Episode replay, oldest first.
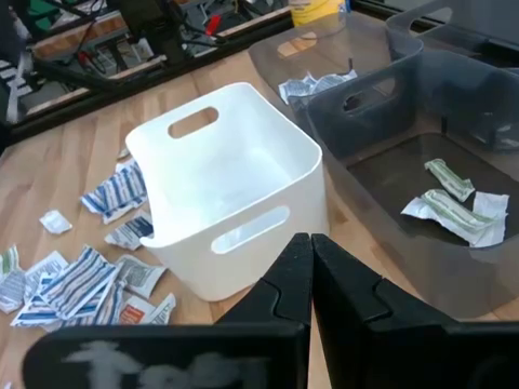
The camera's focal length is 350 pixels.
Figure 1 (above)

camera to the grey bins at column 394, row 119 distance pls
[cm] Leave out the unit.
32.8
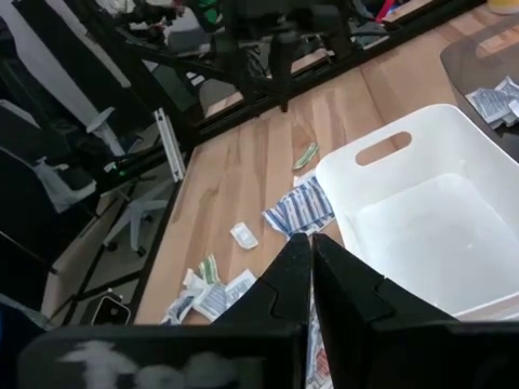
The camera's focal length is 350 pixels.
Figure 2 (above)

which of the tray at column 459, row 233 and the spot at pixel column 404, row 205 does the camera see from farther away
spot at pixel column 404, row 205
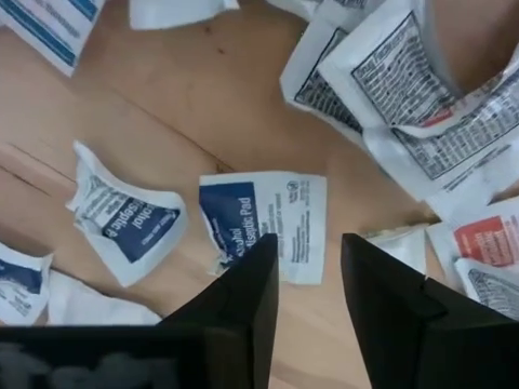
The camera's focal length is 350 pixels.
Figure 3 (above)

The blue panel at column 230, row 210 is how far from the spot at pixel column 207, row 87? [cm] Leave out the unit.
4.0
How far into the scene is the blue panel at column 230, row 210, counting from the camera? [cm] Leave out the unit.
11.9
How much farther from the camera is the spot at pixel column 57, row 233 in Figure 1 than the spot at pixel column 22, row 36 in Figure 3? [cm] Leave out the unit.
31.5
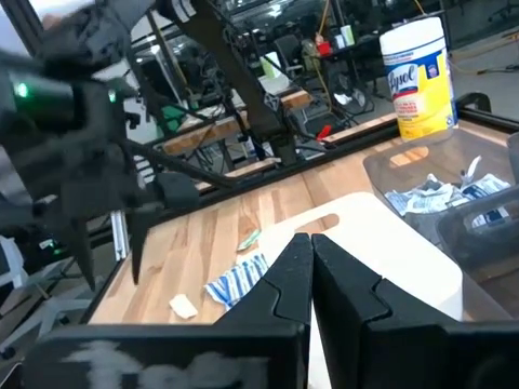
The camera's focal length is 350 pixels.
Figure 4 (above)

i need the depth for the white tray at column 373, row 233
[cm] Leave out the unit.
34.9
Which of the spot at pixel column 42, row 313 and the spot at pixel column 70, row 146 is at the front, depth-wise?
spot at pixel column 70, row 146
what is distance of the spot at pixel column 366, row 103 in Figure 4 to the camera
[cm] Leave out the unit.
378.0
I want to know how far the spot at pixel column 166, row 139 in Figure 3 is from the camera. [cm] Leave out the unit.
11.5
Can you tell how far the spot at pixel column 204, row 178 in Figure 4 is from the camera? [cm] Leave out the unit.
78.1
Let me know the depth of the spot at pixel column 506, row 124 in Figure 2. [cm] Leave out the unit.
34.0
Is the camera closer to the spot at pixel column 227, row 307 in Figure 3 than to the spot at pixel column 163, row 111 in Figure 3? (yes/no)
Yes
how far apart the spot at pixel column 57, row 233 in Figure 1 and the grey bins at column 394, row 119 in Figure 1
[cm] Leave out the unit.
38.6
